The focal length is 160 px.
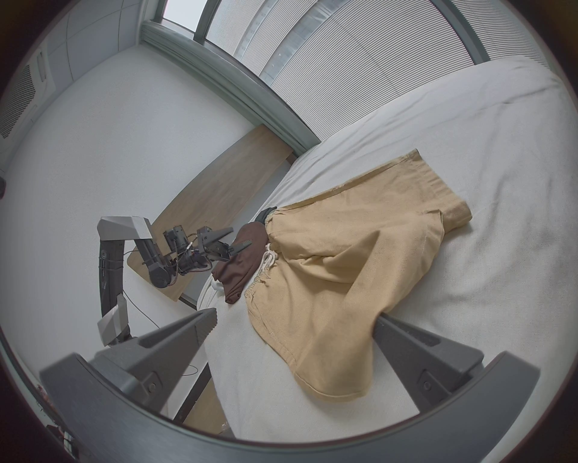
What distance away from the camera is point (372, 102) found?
76.1 cm

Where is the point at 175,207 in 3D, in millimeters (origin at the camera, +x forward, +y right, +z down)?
(846, -716, -156)

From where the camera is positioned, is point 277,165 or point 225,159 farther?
point 277,165

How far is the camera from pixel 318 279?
25.8cm

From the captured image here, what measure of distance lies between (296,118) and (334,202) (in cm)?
117.6

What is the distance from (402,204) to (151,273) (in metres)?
0.548

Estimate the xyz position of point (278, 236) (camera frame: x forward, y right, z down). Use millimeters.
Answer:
(377, -25, 11)

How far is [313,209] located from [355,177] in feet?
0.465

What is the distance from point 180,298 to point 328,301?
97.0 centimetres

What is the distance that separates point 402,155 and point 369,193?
11.9 cm

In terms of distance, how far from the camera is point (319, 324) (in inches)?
7.94

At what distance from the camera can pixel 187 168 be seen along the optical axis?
0.958 m

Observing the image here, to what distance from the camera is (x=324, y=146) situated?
97.2 centimetres

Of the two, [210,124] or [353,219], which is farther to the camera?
[210,124]

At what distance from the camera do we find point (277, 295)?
1.049ft

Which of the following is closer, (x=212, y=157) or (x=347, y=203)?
(x=347, y=203)

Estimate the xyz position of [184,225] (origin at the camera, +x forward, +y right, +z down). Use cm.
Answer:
(85.9, -64.2, -4.3)

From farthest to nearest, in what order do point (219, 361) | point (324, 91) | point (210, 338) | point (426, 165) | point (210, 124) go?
point (210, 124), point (324, 91), point (210, 338), point (219, 361), point (426, 165)

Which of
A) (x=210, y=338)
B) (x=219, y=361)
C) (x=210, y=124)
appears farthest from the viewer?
(x=210, y=124)

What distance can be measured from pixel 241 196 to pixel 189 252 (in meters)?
0.805

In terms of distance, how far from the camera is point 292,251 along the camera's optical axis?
319 mm

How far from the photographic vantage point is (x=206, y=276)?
914 mm

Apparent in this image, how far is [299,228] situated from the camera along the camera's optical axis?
0.352 metres
